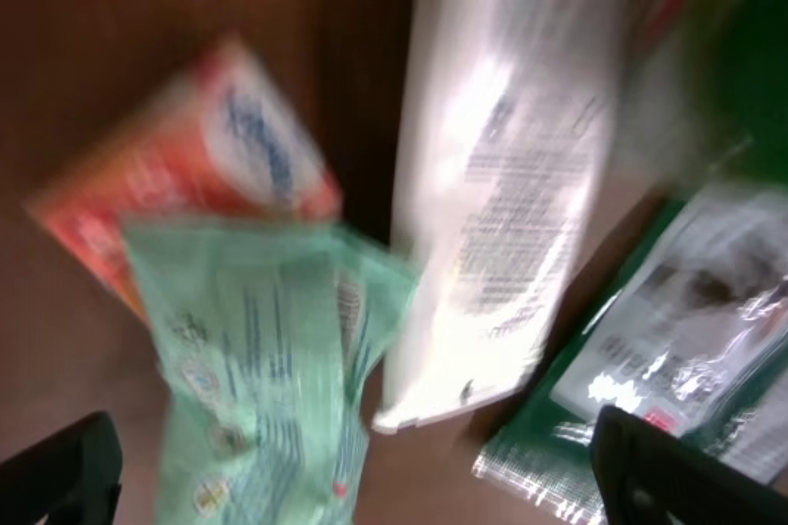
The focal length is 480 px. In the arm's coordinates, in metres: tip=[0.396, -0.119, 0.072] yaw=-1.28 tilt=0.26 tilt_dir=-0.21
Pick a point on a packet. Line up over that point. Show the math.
Packet: at (274, 300)
Spot straight below the gripper: (338, 355)
Offset right in the image ≈ -0.017 m
Offset up in the image ≈ 0.016 m
Image right, in the arm's axes = (cos(yaw), sin(yaw)) = (cos(-1.28), sin(-1.28)) = (0.287, -0.958)
Image up, in the arm's axes = (-sin(yaw), cos(yaw)) = (0.958, 0.287)
Move = offset right · image right + offset up · image up = -0.017 · (0.287, -0.958) + 0.016 · (0.958, 0.287) = (0.010, 0.021) m
Target = tip + move = (0.396, -0.119) + (0.010, 0.021) = (0.406, -0.098) m
Length of the move = √(0.010² + 0.021²) = 0.023 m
Lined up to begin with (within 0.02 m)? 0.023 ≥ 0.02, so no
